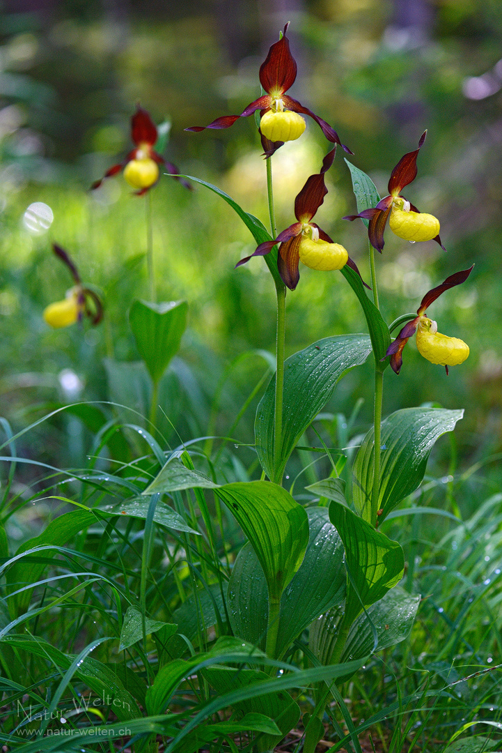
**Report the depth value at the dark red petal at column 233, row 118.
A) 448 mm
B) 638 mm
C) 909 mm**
A)

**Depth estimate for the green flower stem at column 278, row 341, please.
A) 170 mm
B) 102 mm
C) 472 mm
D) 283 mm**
C)

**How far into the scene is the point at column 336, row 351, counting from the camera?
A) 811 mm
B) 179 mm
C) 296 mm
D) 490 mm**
D)

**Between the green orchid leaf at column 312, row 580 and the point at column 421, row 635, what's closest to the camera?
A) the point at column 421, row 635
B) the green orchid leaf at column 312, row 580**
B)

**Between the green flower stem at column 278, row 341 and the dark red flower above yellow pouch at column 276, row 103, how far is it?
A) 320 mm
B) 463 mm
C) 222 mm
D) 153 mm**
D)

